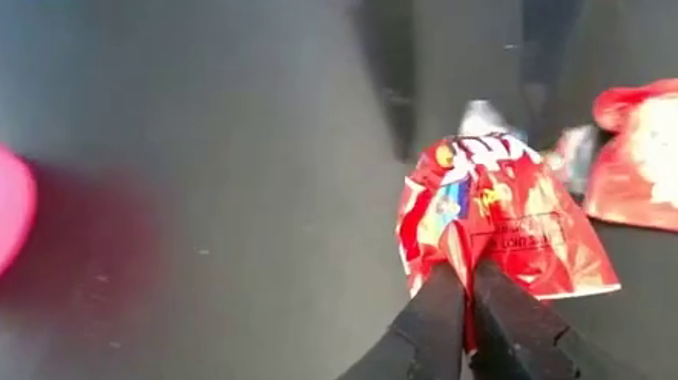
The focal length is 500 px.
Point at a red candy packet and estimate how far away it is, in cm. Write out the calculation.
Position in the image: (666, 184)
Opposite edges: (666, 80), (666, 229)
Size in the image = 229 - 80 = 149 px
Actual size ≈ 7.8 cm
Depth = focal length · actual size / size in the image = 500 · 7.8 / 149 = 26.2 cm
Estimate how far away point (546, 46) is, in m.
0.29
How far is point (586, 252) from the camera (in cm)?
11.8
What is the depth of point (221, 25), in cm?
34.1
